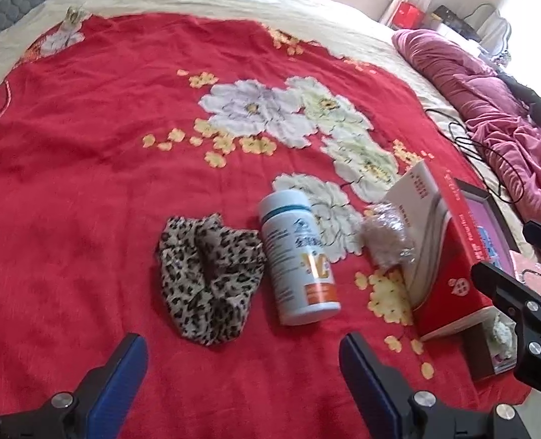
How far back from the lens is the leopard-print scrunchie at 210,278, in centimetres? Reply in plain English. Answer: The camera is separated from the leopard-print scrunchie at 210,278 by 22.3 cm.
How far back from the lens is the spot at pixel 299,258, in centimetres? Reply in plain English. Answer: The camera is separated from the spot at pixel 299,258 by 23.4 cm.
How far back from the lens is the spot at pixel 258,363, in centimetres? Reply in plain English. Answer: The camera is separated from the spot at pixel 258,363 by 20.8 cm.
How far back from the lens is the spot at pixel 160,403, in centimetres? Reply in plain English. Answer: The camera is separated from the spot at pixel 160,403 by 16.7 cm.
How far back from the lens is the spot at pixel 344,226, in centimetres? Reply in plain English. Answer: The camera is separated from the spot at pixel 344,226 by 32.0 cm.
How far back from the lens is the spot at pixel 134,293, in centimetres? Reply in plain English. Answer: The camera is separated from the spot at pixel 134,293 by 20.6 cm.
